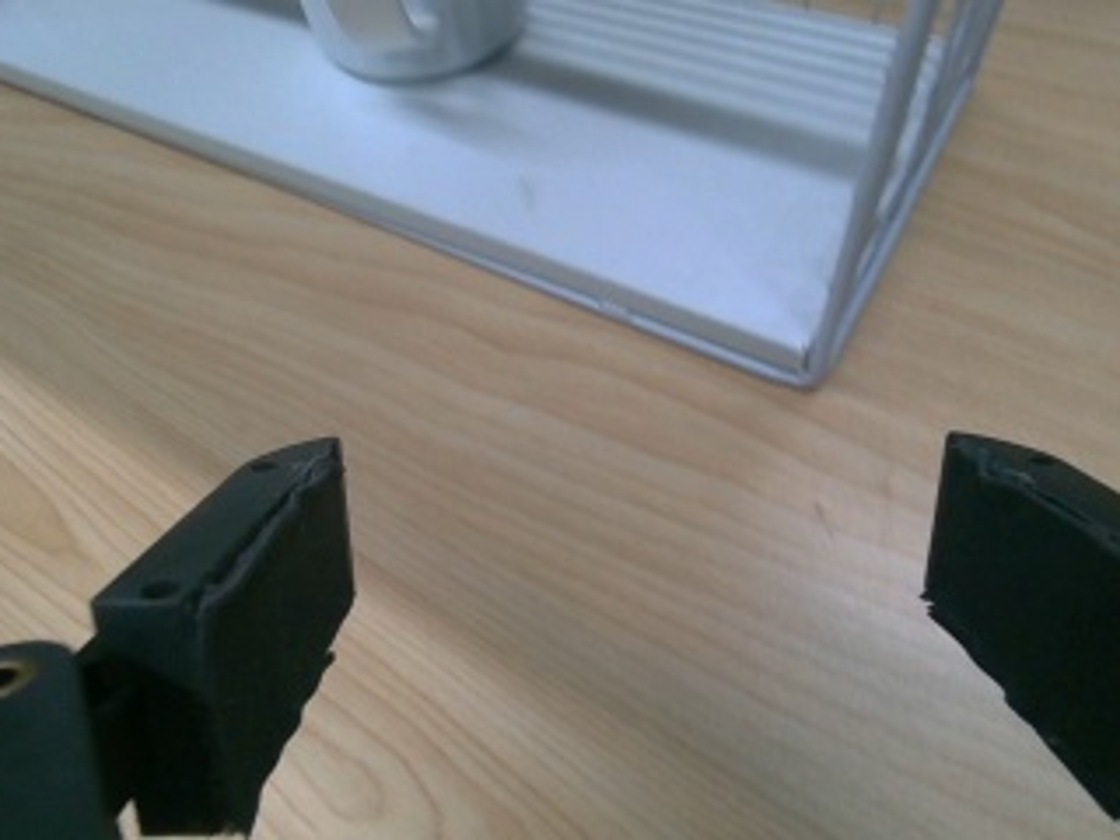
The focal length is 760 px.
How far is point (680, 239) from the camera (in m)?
0.217
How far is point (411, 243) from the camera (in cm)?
24.8
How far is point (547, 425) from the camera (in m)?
0.203
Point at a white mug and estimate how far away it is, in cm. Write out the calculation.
Pixel: (393, 40)
Opposite edges: (320, 40), (512, 40)
Span in the image = 512 - 320 = 192 px
True span: about 7.0 cm
Depth = focal length * true span / span in the image = 760 * 7.0 / 192 = 27.7 cm
